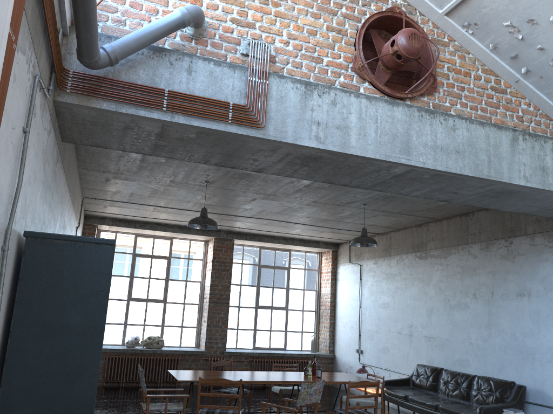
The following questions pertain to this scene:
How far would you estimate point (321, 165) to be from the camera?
5100 millimetres

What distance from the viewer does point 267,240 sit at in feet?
42.6

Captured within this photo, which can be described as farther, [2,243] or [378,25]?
[378,25]

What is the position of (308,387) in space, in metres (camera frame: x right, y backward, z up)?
(0.42, -6.29, -2.37)

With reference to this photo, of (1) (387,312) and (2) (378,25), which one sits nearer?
(2) (378,25)

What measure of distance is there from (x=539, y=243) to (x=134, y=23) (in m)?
6.55

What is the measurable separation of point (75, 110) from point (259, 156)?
1.78 m

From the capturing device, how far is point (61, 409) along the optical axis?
2972 mm

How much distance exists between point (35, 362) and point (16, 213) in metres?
0.93

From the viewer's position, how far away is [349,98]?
4.79 metres

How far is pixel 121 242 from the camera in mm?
12514

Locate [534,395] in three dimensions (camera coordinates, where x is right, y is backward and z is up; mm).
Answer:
(3845, -7126, -2808)

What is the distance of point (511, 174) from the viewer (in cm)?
536

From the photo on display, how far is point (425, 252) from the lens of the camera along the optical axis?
9.98 m

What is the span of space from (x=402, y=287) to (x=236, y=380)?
5456 millimetres

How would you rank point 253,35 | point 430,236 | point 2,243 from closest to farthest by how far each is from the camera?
point 2,243
point 253,35
point 430,236

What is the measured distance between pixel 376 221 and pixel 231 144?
6.27 meters

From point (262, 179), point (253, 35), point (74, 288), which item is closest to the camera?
point (74, 288)

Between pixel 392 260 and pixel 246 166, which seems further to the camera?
pixel 392 260

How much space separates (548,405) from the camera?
22.6ft

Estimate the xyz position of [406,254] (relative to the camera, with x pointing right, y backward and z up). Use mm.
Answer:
(2872, -10591, -1045)

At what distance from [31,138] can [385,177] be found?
11.9 feet

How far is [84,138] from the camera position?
468 cm
